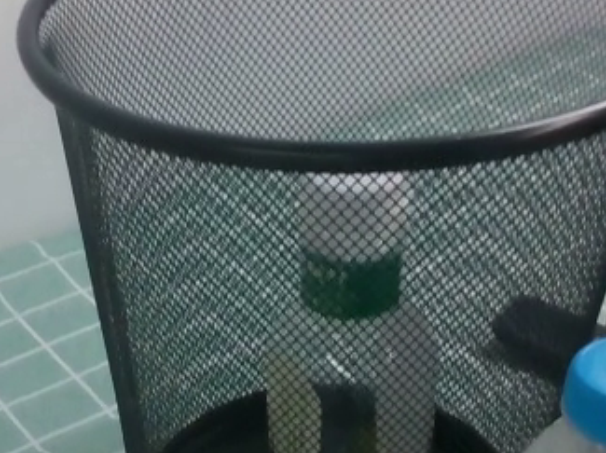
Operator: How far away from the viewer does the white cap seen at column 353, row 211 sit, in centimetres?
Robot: 33.9 cm.
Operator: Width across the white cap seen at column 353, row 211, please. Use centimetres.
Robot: 3.3 cm.
